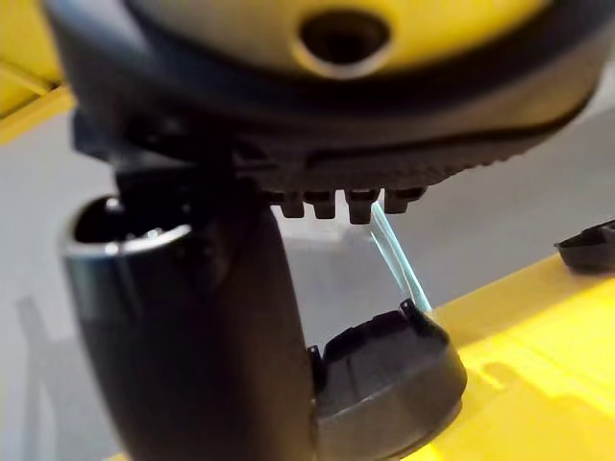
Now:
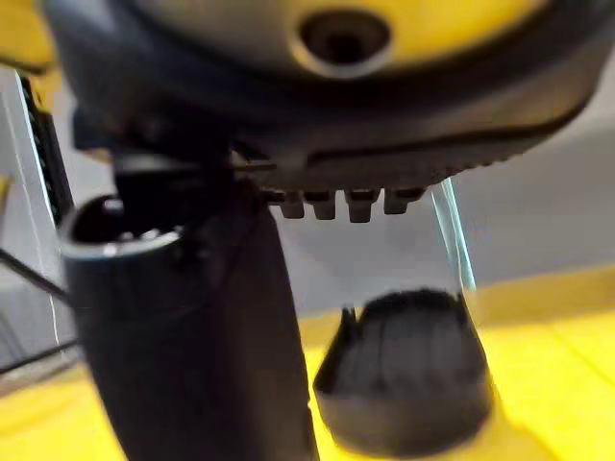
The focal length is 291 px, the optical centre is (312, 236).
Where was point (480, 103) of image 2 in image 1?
on the gripper
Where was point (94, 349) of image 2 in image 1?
on the gripper
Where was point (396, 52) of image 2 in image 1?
moved
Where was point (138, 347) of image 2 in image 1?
on the gripper
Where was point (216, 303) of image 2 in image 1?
on the gripper
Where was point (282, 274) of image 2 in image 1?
on the gripper
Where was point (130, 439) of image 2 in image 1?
on the gripper
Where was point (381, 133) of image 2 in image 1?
on the gripper
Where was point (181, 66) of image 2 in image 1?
on the gripper
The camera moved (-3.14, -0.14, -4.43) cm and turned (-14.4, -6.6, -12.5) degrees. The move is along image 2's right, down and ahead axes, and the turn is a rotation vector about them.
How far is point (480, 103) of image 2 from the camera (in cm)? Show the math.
In image 1: it moves with the camera, so can't triangulate
Depth ≈ 4.9 cm
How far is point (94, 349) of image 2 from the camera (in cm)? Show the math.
In image 1: it moves with the camera, so can't triangulate
Depth ≈ 4.6 cm
